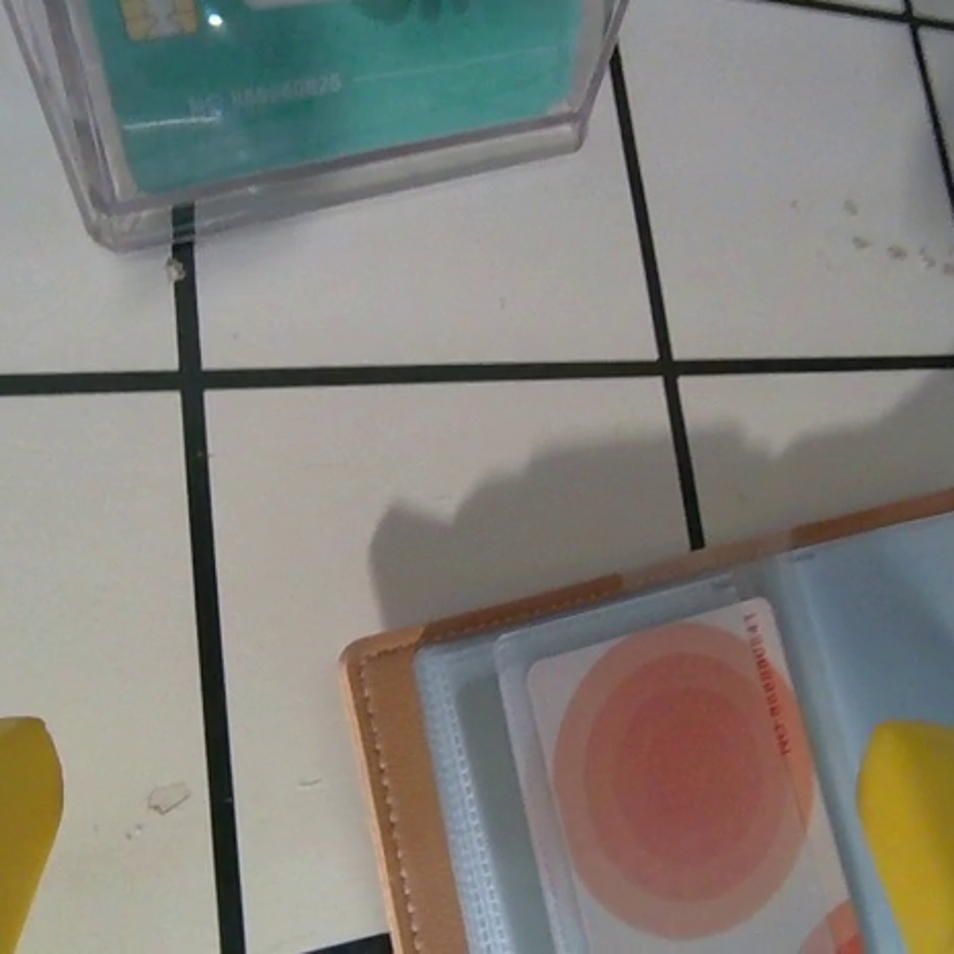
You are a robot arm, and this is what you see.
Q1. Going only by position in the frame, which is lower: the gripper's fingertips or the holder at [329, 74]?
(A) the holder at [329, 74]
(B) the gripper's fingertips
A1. (B)

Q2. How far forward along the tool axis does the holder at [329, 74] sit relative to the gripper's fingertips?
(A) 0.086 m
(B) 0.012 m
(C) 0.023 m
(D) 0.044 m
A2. (A)

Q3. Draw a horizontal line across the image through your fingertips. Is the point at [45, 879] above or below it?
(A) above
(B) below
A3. (B)

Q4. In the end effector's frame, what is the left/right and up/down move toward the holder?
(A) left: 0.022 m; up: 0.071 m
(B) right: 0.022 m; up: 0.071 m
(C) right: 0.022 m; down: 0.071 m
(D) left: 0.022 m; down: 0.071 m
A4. (A)

